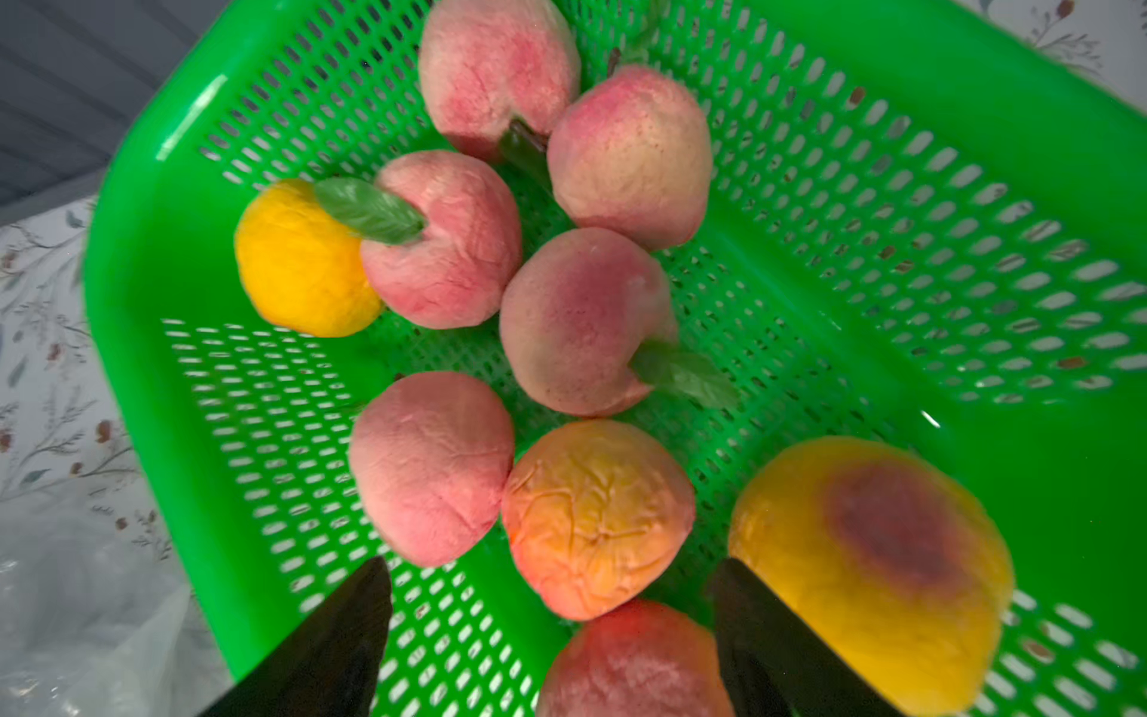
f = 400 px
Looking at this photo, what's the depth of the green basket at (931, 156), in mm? Maybe 118 mm.
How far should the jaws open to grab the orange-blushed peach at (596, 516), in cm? That'd be about 6.1 cm.
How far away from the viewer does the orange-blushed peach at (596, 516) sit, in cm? Roughly 12.6 cm.
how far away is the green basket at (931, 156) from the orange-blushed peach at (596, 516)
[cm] That's roughly 14.1 cm.
